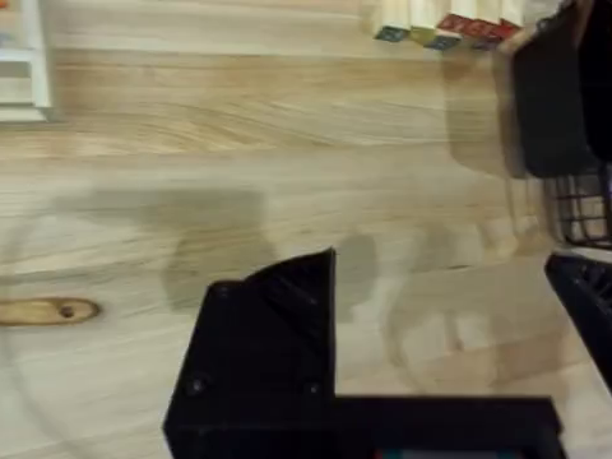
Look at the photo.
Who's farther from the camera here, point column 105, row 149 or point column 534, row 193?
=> point column 534, row 193
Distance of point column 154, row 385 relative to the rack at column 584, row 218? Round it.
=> 51 cm
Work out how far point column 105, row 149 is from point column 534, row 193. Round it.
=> 46 cm
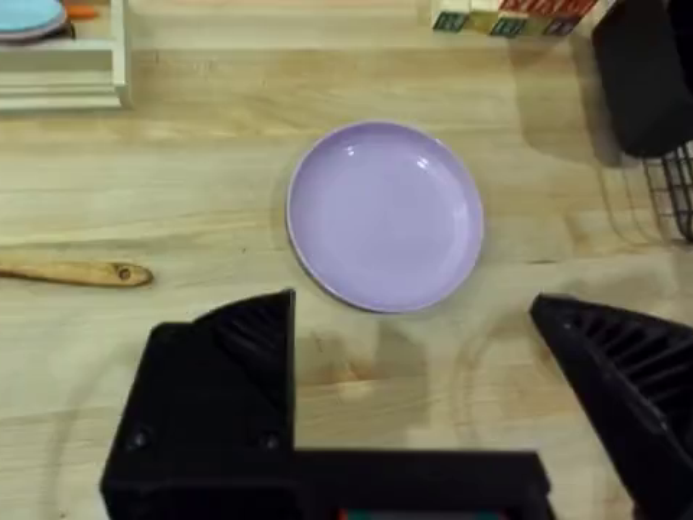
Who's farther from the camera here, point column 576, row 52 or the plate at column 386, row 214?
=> point column 576, row 52
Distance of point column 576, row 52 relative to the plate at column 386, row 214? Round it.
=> 29 cm
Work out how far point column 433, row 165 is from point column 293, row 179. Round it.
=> 14 cm
